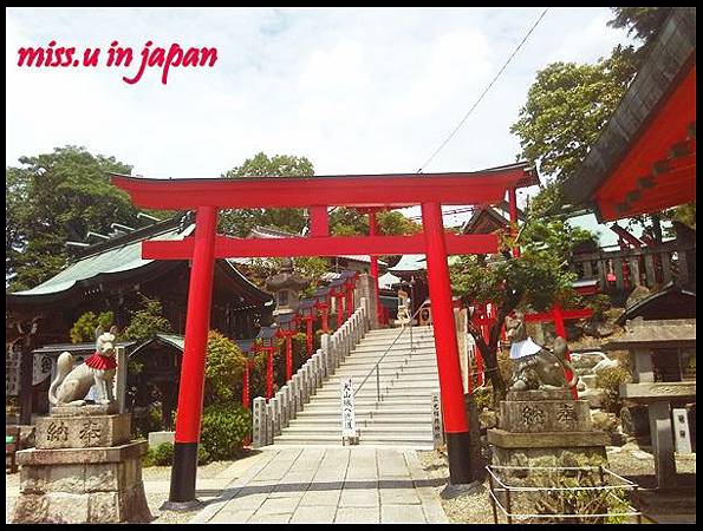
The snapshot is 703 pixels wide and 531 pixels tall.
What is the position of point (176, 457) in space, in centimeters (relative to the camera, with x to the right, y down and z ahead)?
(-258, 283, 804)

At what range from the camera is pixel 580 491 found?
5819mm

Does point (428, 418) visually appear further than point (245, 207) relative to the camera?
Yes

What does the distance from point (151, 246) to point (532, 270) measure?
7240 millimetres

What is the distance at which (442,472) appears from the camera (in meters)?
9.70

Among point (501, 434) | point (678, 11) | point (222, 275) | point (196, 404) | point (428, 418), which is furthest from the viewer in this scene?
point (222, 275)

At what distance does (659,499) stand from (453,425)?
2794 mm

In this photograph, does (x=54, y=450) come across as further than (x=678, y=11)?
Yes

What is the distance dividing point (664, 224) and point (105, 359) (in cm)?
2369

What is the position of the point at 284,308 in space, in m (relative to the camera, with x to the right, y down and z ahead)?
(-2.99, 1.91, 24.18)

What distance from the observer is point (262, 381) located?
17.2 meters

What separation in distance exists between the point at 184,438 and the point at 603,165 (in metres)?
6.72

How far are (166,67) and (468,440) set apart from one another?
7.03 meters

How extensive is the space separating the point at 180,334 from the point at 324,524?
1399 centimetres

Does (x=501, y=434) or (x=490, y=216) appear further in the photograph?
(x=490, y=216)

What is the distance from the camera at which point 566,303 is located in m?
14.2

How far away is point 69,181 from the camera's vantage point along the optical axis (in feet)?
127

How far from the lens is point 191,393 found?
27.0ft

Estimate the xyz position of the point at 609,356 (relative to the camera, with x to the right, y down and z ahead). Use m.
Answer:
(7.58, 2.70, 16.07)

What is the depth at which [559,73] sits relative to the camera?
25.0 meters

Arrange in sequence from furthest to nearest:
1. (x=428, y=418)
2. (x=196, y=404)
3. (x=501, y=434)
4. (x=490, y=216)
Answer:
(x=490, y=216) → (x=428, y=418) → (x=196, y=404) → (x=501, y=434)

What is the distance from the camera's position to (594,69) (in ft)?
79.5

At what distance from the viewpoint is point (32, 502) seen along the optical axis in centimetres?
700
